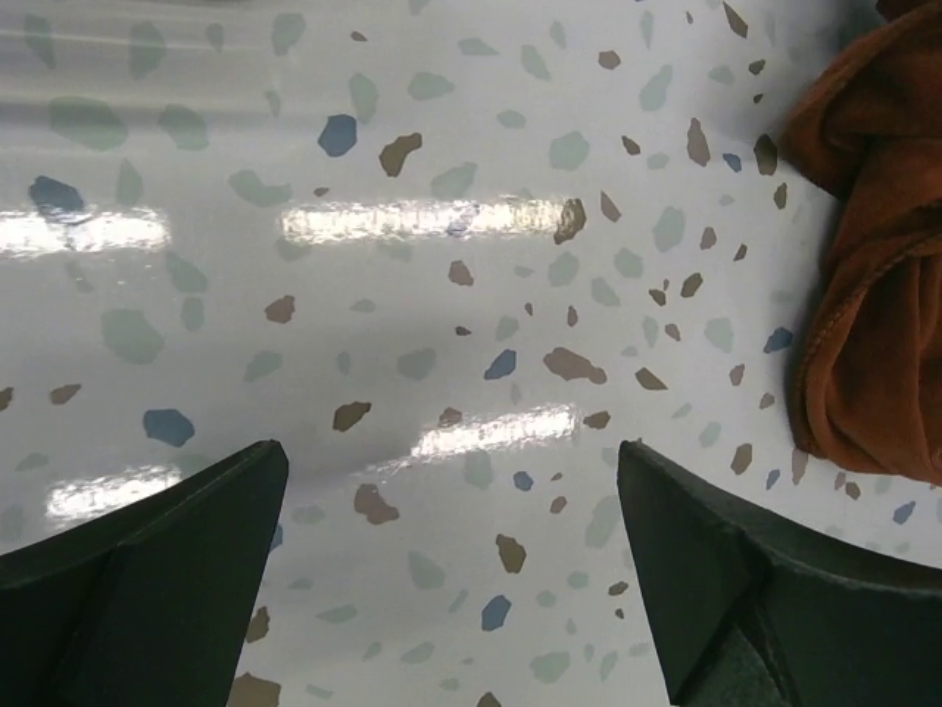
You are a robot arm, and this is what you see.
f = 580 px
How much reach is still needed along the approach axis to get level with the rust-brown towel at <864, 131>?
0.166 m from the fingertips.
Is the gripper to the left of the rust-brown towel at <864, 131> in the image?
yes
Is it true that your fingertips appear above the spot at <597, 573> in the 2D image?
Yes.
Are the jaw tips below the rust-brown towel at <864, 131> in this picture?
Yes.
